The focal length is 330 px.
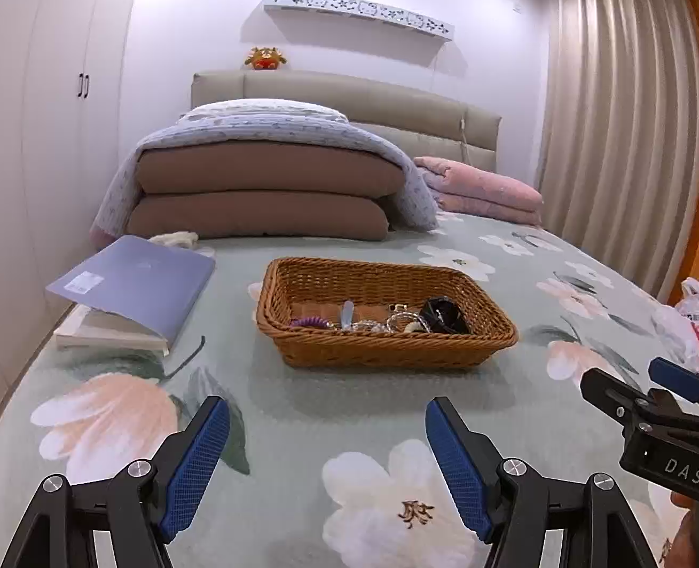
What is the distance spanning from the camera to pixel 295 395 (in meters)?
0.304

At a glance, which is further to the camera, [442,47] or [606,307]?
[442,47]

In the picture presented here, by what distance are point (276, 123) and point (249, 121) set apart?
6.0cm

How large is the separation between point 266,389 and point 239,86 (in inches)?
68.41

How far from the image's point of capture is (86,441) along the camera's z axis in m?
0.196

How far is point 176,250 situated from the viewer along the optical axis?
1.693 ft

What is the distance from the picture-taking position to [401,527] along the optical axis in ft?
0.618

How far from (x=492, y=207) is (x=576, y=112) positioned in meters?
1.203

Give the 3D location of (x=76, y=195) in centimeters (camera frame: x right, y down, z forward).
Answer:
(-131.6, -47.5, 116.3)

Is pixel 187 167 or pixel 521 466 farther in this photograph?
pixel 187 167

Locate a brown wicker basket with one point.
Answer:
[492, 330]

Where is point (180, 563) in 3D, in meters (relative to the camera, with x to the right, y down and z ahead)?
(-0.108, 0.179, 0.134)

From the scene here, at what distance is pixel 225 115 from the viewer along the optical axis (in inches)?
42.72

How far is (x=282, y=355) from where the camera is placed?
342 mm

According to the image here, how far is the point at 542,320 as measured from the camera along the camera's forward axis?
52.4 centimetres

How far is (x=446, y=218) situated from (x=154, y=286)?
109.0 centimetres

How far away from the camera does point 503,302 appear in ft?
1.877

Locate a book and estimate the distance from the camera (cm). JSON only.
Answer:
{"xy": [133, 291], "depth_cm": 35.9}

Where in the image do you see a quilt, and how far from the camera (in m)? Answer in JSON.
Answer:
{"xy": [262, 187], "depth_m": 0.700}

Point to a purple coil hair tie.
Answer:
(307, 321)

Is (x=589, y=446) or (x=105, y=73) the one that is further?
(x=105, y=73)
